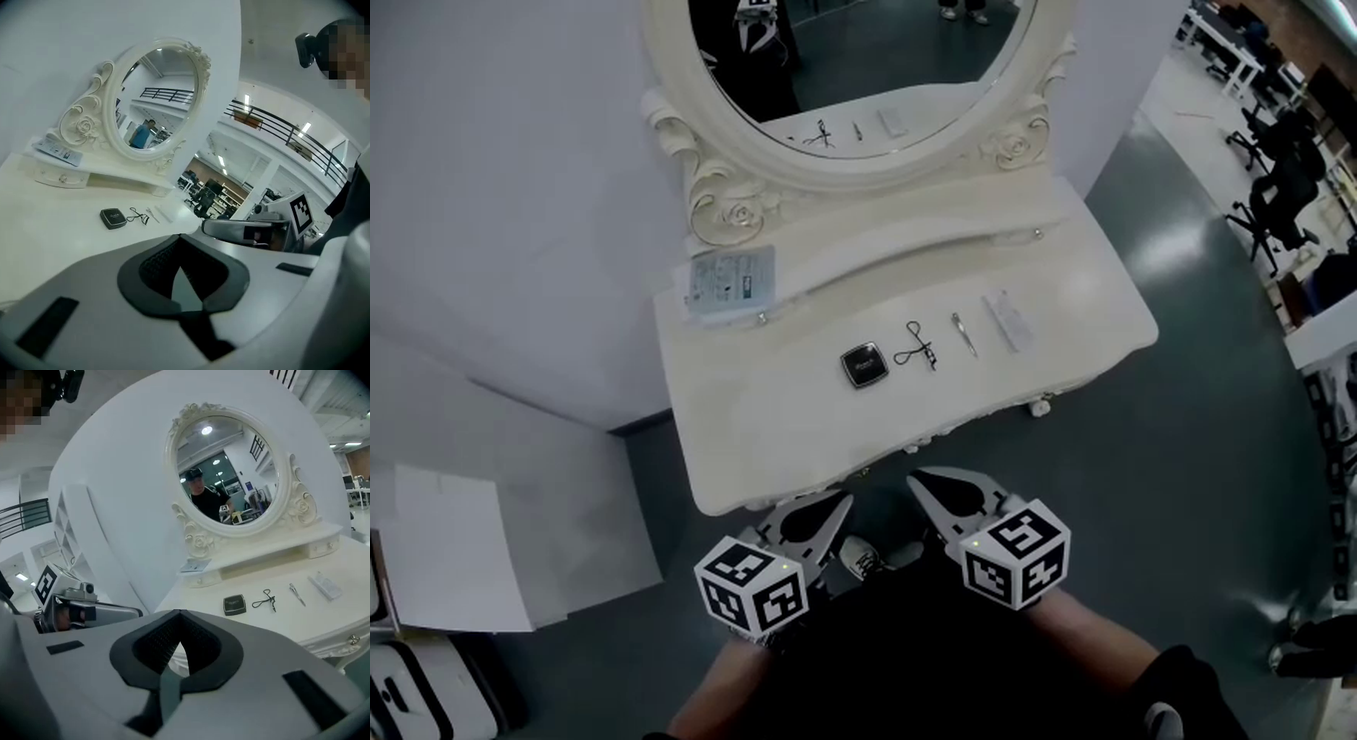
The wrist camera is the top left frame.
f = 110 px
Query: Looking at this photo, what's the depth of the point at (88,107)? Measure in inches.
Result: 9.3
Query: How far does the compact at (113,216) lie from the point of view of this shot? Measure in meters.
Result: 0.278
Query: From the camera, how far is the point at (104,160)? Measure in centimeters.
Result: 39.5
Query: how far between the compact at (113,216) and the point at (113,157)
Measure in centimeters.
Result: 29.3
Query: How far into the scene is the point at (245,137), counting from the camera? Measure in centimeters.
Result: 250.0
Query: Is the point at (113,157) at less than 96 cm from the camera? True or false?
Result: True
